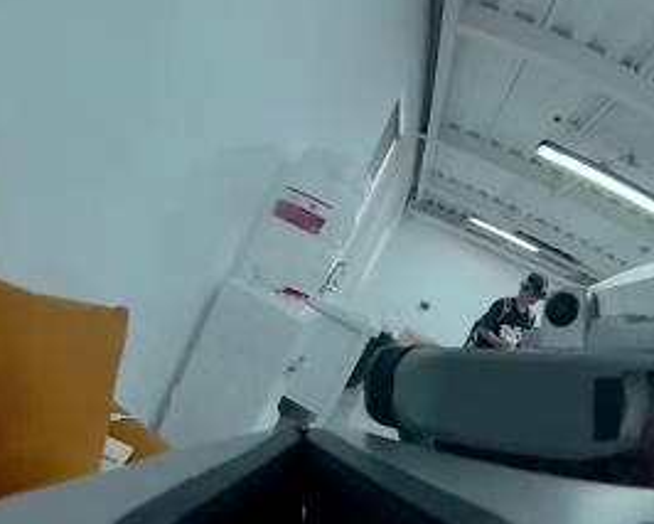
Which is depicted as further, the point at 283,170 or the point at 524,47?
the point at 524,47

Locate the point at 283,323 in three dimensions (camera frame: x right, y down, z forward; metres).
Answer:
(-0.124, 0.180, 1.068)

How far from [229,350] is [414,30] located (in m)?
2.174

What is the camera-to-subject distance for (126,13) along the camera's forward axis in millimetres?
474

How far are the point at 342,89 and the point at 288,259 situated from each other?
820 mm

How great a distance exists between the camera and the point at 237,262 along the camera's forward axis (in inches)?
48.91

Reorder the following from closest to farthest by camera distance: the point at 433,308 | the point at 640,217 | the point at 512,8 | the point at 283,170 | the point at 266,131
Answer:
the point at 266,131 → the point at 283,170 → the point at 512,8 → the point at 640,217 → the point at 433,308

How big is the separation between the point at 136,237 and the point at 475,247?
5619 millimetres

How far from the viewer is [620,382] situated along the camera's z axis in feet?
0.356

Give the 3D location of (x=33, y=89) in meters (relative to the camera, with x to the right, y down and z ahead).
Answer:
(-0.406, -0.240, 0.398)

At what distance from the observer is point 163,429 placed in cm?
111.9

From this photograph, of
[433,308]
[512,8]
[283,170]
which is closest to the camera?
[283,170]

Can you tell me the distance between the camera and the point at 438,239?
18.897 ft

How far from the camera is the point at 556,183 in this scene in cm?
364.1

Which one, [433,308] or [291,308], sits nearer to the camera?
[291,308]

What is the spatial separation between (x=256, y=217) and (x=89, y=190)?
693mm

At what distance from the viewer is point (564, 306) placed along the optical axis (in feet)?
0.661

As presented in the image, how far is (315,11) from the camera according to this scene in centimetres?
98.8

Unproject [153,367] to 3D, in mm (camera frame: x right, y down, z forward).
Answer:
(-504, 314, 1001)

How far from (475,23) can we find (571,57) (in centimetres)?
63.5

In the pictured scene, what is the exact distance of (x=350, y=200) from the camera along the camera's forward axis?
114.0cm

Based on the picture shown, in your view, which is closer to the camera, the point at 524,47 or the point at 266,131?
the point at 266,131

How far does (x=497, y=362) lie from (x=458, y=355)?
0.041ft
